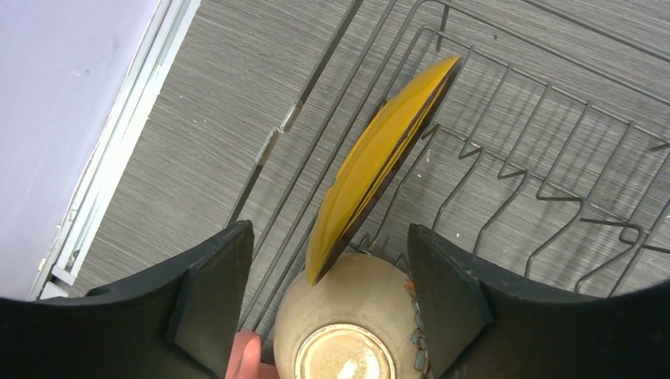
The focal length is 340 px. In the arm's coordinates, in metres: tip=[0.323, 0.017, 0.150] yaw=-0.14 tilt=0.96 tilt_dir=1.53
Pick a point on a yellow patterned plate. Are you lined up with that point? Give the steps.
Yellow patterned plate: at (387, 141)
Going straight down, the gripper lands at: (330, 231)
Offset right in the picture ~ 0.026 m
Offset up in the picture ~ 0.037 m
Picture right, in the arm's axes = (cos(yaw), sin(yaw)) = (cos(-0.14), sin(-0.14)) = (0.990, -0.140)
Picture up, in the arm's axes = (-sin(yaw), cos(yaw)) = (0.140, 0.990)
Move = offset right * picture right + offset up * picture up = 0.026 * (0.990, -0.140) + 0.037 * (0.140, 0.990) = (0.031, 0.033) m
Target = tip + move = (0.323, 0.017) + (0.031, 0.033) = (0.354, 0.050) m
Length of the move = sqrt(0.031**2 + 0.033**2) = 0.045 m
Lined up (within 0.02 m)? 0.045 >= 0.02, so no
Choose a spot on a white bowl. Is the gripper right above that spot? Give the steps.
White bowl: at (348, 333)
Going straight down, the gripper lands at: (330, 231)
Offset right in the picture ~ 0.004 m
Offset up in the picture ~ -0.060 m
Picture right, in the arm's axes = (cos(yaw), sin(yaw)) = (cos(-0.14), sin(-0.14)) = (0.990, -0.140)
Picture up, in the arm's axes = (-sin(yaw), cos(yaw)) = (0.140, 0.990)
Move = offset right * picture right + offset up * picture up = 0.004 * (0.990, -0.140) + (-0.060) * (0.140, 0.990) = (-0.004, -0.060) m
Target = tip + move = (0.323, 0.017) + (-0.004, -0.060) = (0.319, -0.043) m
Length of the move = sqrt((-0.004)**2 + (-0.060)**2) = 0.060 m
Lined up (within 0.02 m)? 0.060 >= 0.02, so no
